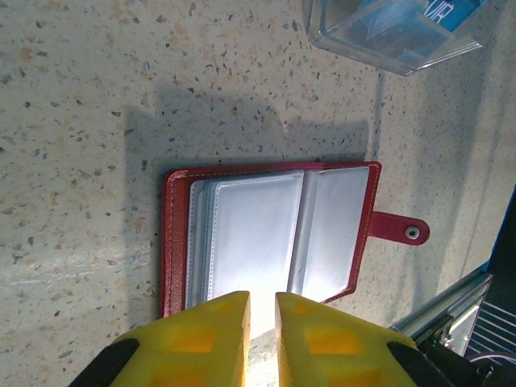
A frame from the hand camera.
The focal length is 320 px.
- Someone facing the camera is told to glance toward the metal snap located at [411, 231]. With 12 o'clock straight ahead, should they glance nearer 9 o'clock or 3 o'clock?
- 9 o'clock
- If the robot grabbed at the view's centre and missed the red cover located at [388, 226], on which side of the red cover located at [388, 226] did that attempt land, right or left?
- Left
